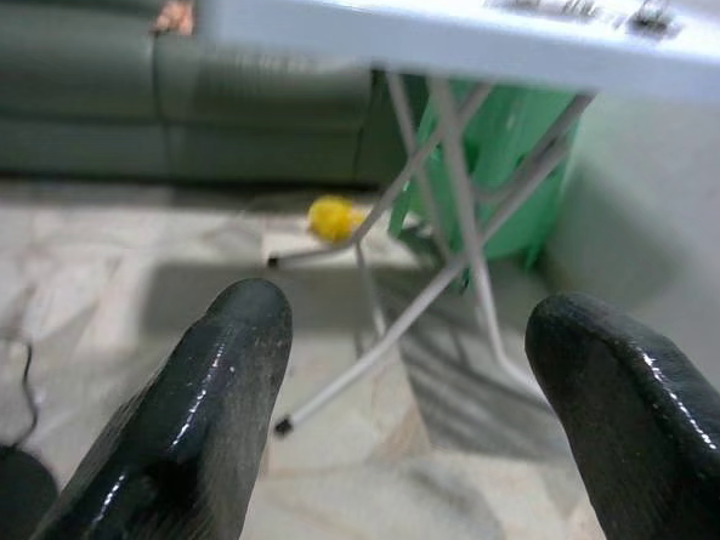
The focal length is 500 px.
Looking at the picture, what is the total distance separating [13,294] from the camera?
1.091 meters

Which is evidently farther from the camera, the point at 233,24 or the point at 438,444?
the point at 438,444

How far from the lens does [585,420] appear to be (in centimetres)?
8.0

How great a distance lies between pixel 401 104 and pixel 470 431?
680 mm

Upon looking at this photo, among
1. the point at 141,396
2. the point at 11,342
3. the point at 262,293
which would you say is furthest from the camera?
the point at 11,342

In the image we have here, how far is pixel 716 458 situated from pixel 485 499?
3.040 ft

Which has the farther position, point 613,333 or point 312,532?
point 312,532

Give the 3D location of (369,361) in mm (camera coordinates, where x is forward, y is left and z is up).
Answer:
(946, -19, -174)

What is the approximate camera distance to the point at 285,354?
10.1cm

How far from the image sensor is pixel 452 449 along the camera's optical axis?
94.3 cm

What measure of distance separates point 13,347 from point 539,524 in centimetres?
104.6

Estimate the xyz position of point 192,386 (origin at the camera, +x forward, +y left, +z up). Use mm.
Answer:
(64, 22, -15)

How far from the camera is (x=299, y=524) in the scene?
808mm

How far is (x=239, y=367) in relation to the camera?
0.230 feet

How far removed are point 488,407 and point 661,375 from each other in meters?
1.031

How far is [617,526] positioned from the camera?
71mm

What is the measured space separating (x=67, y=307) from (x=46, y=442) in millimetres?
331

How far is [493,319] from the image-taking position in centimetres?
88.9

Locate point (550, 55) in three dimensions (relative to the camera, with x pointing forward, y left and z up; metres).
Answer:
(0.397, -0.157, 0.177)

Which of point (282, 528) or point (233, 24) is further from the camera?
point (282, 528)

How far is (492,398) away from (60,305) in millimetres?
958

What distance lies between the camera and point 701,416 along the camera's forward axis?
59 millimetres

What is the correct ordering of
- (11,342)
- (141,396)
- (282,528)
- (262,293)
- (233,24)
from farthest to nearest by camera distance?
(11,342) > (282,528) > (233,24) > (262,293) > (141,396)
